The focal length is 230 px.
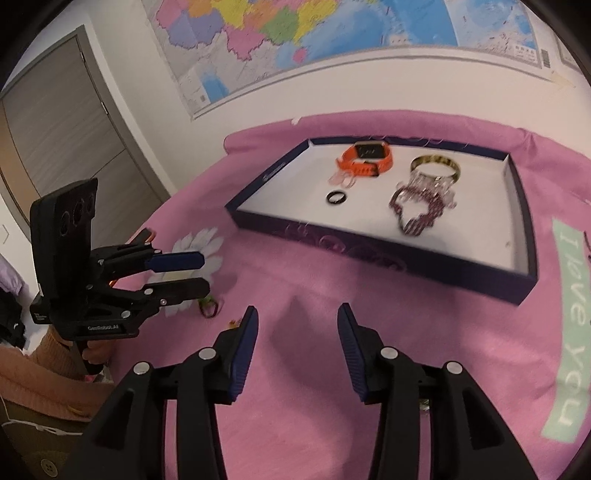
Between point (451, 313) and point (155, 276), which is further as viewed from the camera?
point (155, 276)

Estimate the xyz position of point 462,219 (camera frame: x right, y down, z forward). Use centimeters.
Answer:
(14.8, -3.2, 16.0)

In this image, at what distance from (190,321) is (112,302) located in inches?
3.14

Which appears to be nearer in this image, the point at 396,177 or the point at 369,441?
the point at 369,441

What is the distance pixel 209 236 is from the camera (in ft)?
0.922

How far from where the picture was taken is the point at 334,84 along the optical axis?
0.316 metres

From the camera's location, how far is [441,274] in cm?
12.9

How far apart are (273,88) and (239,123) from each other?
0.593 feet

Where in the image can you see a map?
(332,37)

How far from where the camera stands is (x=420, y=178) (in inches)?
7.56

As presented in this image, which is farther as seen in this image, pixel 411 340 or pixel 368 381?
pixel 411 340

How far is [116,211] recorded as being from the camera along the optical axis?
1.041 m

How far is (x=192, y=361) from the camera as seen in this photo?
70 millimetres

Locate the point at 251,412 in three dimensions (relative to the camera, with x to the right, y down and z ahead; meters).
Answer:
(-0.029, 0.101, 0.118)

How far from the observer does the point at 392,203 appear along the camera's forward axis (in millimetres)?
199

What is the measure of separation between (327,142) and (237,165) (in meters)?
0.225

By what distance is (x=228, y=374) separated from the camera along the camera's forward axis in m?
0.071
